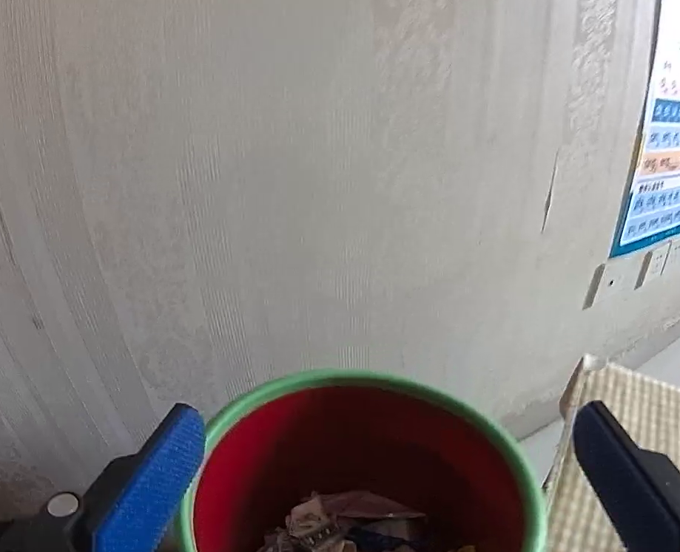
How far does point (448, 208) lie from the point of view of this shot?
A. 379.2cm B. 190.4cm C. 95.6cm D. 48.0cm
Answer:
D
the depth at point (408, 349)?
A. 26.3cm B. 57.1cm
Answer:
B
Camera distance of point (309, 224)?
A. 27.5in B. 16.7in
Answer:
B
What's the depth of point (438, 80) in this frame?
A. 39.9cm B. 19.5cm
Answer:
A
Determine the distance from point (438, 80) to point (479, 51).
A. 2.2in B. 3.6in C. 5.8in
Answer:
A
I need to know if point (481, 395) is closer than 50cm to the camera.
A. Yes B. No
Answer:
B
